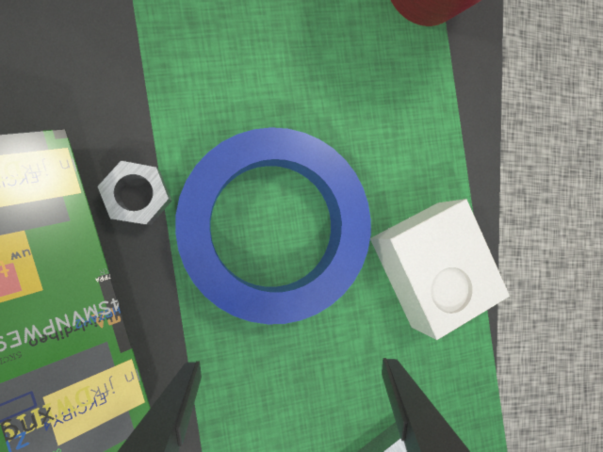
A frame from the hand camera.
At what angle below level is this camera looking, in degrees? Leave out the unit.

78

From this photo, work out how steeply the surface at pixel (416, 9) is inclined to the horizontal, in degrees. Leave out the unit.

81

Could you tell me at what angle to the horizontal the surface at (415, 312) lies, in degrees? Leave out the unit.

90

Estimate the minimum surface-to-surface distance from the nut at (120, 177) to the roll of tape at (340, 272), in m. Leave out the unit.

0.006

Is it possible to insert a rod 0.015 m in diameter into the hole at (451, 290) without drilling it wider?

Yes.

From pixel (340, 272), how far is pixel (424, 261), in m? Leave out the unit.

0.050

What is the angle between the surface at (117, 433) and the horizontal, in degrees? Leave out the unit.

25

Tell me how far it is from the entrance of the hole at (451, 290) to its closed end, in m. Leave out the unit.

0.004

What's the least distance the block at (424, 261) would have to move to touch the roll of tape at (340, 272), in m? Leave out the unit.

0.009

